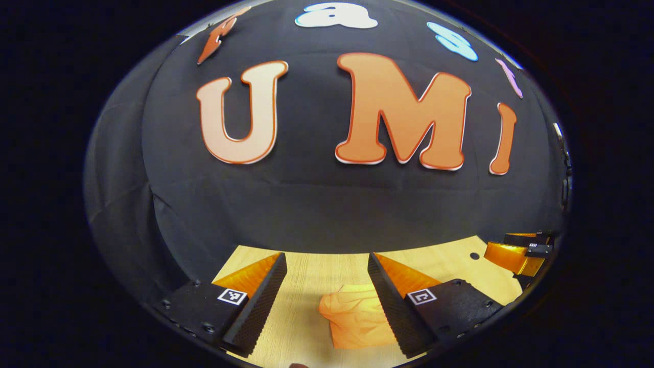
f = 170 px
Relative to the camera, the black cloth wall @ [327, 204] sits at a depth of 40.9 cm.
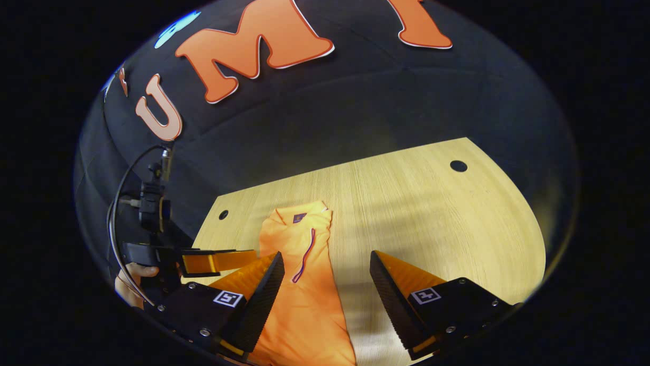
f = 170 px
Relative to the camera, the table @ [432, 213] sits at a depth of 32.2 cm.
